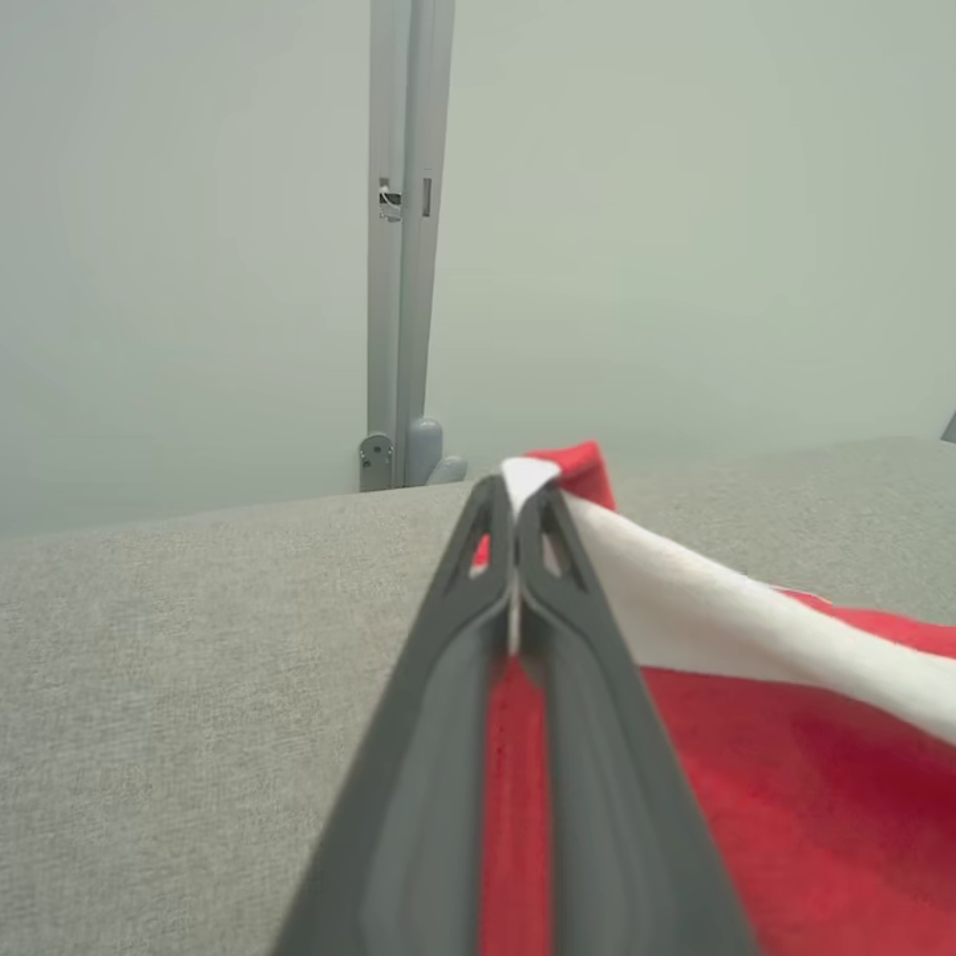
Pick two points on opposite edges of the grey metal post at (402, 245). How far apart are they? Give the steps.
True size ~ 6.7 cm
Edge pixels: (368, 244), (435, 246)
Size in pixels = sqrt((435 - 368)**2 + (246 - 244)**2) = 67 px
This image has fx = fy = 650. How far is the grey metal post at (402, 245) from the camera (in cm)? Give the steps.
Depth = focal length * true size / size in pixels = 650 * 6.7 / 67 = 65.0 cm
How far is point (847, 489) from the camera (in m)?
0.485
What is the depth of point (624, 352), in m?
0.792
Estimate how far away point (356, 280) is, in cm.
62.0
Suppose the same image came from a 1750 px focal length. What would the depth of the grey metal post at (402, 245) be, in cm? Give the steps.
Depth = focal length * true size / size in pixels = 1750 * 6.7 / 67 = 175.0 cm
